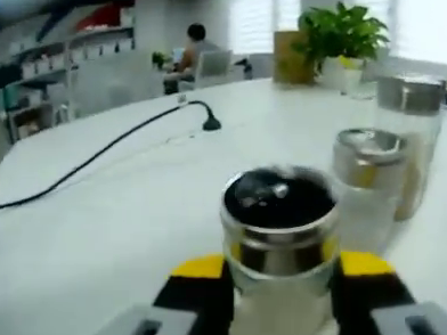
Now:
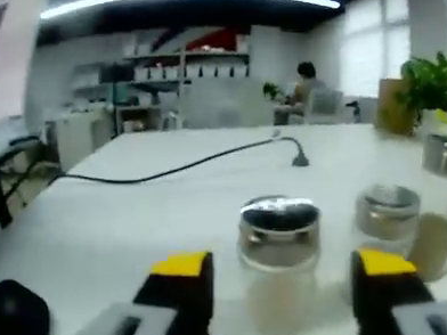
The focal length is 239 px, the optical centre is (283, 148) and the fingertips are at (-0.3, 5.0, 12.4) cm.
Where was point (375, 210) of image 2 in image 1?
[363, 156]
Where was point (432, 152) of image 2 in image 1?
[388, 90]
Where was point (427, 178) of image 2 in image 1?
[385, 117]
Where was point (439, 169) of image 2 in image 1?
[400, 106]
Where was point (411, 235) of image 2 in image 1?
[403, 178]
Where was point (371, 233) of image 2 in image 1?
[355, 183]
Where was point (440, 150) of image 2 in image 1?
[399, 87]
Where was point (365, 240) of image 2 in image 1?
[350, 193]
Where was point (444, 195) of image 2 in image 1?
[409, 132]
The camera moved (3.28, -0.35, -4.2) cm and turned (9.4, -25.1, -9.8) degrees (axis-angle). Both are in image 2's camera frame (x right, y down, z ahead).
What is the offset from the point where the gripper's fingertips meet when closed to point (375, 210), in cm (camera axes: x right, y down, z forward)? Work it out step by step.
In image 1: (363, 156)
Lens distortion: small
Corrected for the turn = (363, 156) rotated by (-9.4, 25.1, 9.8) degrees = (507, 235)
Shift in x = 507 - 375 = 132 px
Pixels from centre = 507 - 283 = 224 px
Depth = (focal length · move right - pixels from centre · move ahead) / shift = (239 · 3.28 - 224 · (-4.2)) / 132 = (783.92 - (-940.8)) / 132 = 1724.72 / 132 = 13.1 cm
Right of the camera ≈ 5.4 cm
Down from the camera ≈ 3.6 cm
From the fingertips = (right, down, depth) - fingertips = (5.4, 3.6, 13.1) - (-0.3, 5.0, 12.4) = (5.7, -1.4, 0.7) cm
If I closed now, would that point be between the fingertips? no
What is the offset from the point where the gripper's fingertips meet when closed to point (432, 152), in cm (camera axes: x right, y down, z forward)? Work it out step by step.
In image 1: (388, 90)
Lens distortion: large, but it has little effect on this depth
Corrected for the turn = (388, 90) rotated by (-9.4, 25.1, 9.8) degrees = (560, 153)
Shift in x = 560 - 432 = 128 px
Pixels from centre = 560 - 283 = 277 px
Depth = (focal length · move right - pixels from centre · move ahead) / shift = (239 · 3.28 - 277 · (-4.2)) / 128 = (783.92 - (-1163.4)) / 128 = 1947.32 / 128 = 15.2 cm
Right of the camera ≈ 11.0 cm
Down from the camera ≈ 0.3 cm
From the fingertips = (right, down, depth) - fingertips = (11.0, 0.3, 15.2) - (-0.3, 5.0, 12.4) = (11.3, -4.7, 2.8) cm
If I closed now, would that point be between the fingertips? no
